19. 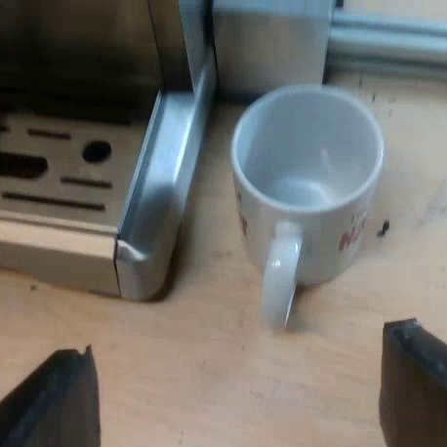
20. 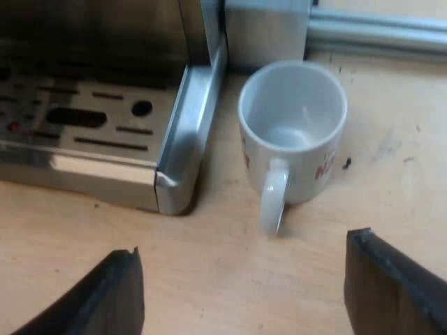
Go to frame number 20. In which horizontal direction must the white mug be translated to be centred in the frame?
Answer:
left
